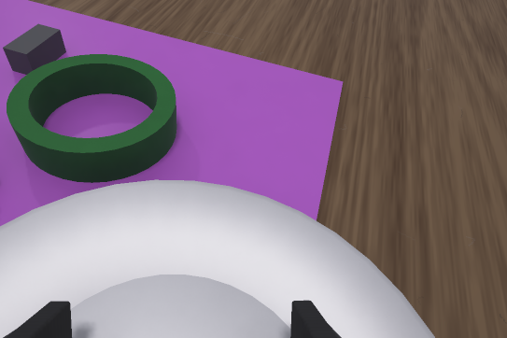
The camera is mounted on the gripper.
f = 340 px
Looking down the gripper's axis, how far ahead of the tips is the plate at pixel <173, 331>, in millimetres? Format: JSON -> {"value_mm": 20}
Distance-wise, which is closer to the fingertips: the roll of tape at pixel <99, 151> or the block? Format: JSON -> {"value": "roll of tape"}
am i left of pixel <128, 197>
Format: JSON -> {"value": false}
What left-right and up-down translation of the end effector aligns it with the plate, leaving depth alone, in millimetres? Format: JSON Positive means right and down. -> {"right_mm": -6, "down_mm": 15}
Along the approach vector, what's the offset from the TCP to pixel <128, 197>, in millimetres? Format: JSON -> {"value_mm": 56}
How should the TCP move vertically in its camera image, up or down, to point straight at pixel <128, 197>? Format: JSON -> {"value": "up"}
